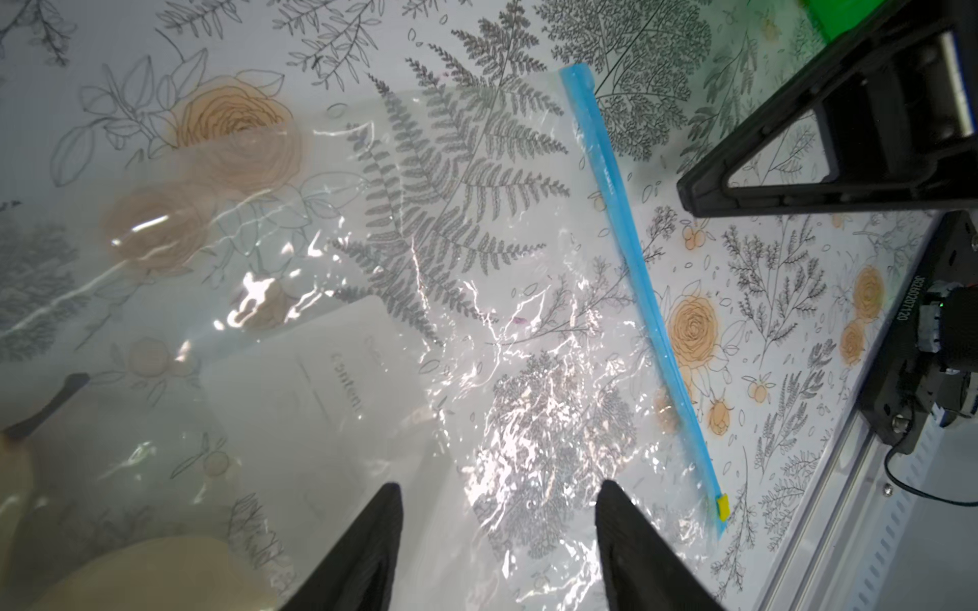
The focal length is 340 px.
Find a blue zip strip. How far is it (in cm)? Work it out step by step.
Location: (578, 81)
Edge pixels: (573, 65), (719, 499)
Size in pixels = sqrt((719 - 573)^2 + (499 - 65)^2) = 458 px
Real size: about 24.4 cm
Distance from the camera = focal length * real size / size in pixels = 340 * 24.4 / 458 = 18.1 cm
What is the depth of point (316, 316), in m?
0.137
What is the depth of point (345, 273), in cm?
14.0
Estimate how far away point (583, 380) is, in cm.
17.9
